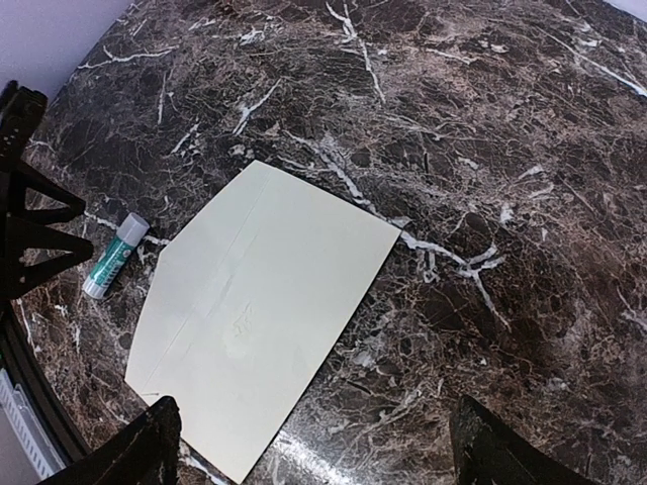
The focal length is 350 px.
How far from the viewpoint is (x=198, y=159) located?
0.305 m

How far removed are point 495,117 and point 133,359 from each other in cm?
36.3

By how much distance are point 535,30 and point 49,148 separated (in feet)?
2.171

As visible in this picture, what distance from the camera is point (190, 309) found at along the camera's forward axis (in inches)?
10.30

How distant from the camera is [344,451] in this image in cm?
20.0

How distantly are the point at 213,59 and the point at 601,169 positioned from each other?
0.396m

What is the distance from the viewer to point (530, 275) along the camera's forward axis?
19.8cm

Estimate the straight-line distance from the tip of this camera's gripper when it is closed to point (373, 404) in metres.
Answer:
0.128

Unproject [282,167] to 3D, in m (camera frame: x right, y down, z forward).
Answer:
(-0.026, -0.061, 0.274)

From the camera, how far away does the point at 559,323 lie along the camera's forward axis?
183 millimetres

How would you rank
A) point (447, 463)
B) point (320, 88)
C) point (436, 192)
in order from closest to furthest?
point (447, 463), point (436, 192), point (320, 88)

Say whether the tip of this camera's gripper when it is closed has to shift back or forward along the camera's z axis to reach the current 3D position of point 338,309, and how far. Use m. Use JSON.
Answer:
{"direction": "forward", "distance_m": 0.135}

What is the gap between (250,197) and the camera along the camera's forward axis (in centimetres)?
27.0

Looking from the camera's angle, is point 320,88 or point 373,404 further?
point 320,88

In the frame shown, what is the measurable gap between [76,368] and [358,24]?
45.6cm

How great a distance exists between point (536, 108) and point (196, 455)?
1.265ft

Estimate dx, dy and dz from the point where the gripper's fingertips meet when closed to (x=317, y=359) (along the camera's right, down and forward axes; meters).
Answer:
(0.002, 0.025, 0.129)

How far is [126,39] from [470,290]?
596 millimetres

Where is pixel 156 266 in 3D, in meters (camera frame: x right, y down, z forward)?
(-0.140, 0.020, 0.285)

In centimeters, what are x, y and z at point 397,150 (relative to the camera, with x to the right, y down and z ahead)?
(6.3, -7.0, 25.0)

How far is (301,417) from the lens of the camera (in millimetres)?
215

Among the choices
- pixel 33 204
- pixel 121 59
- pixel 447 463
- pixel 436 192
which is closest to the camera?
pixel 447 463

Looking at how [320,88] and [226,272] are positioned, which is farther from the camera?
[320,88]

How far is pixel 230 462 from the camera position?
217mm

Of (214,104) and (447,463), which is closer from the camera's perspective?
(447,463)

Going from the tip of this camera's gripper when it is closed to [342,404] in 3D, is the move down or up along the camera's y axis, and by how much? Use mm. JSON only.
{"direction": "down", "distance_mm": 54}

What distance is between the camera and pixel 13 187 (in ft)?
0.671
